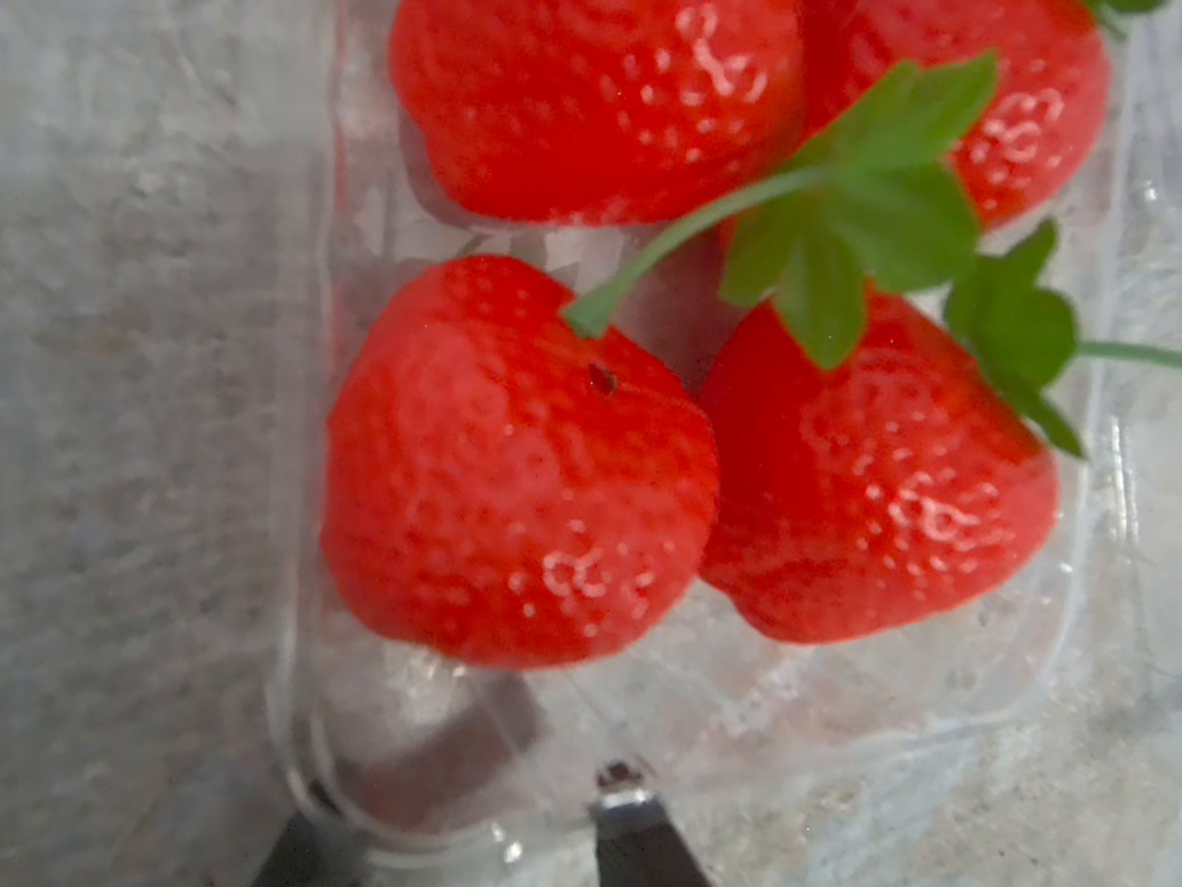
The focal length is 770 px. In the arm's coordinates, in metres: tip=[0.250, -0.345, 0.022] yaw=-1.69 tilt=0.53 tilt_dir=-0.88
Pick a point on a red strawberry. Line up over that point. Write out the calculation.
Red strawberry: at (593, 36)
Where the gripper would land: (456, 757)
Gap right in the picture ≈ 0.005 m
Gap up in the picture ≈ 0.080 m
Picture right, in the arm's axes = (cos(yaw), sin(yaw)) = (cos(-1.69), sin(-1.69)) = (-0.119, -0.993)
Picture up, in the arm's axes = (-sin(yaw), cos(yaw)) = (0.993, -0.119)
Move = gap right × picture right + gap up × picture up = 0.005 × (-0.119, -0.993) + 0.080 × (0.993, -0.119) = (0.079, -0.014) m
Target = tip + move = (0.250, -0.345) + (0.079, -0.014) = (0.329, -0.359) m
Distance to move = √(0.079² + (-0.014)²) = 0.080 m
Already lined up (within 0.02 m)? 0.080 ≥ 0.02, so no
